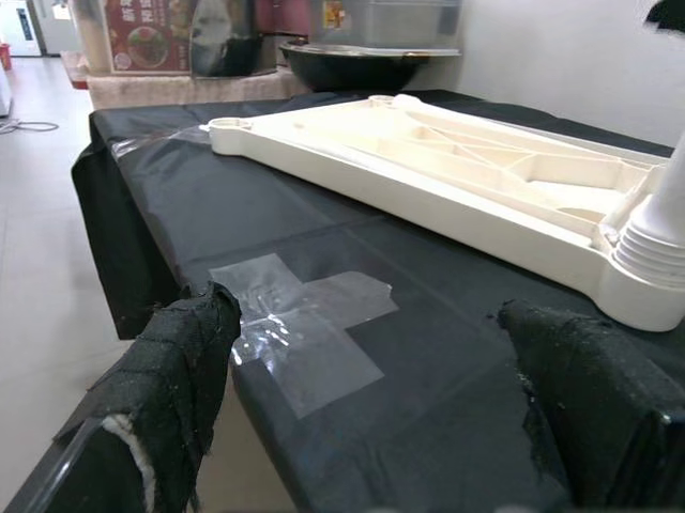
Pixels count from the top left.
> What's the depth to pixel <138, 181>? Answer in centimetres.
46.8cm, roughly.
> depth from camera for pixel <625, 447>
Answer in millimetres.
63mm or so.
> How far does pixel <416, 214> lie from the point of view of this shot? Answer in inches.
The depth is 15.6in.
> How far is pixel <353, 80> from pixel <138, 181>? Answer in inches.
About 23.1in apart.
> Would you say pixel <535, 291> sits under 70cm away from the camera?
Yep.
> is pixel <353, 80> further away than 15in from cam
Yep.
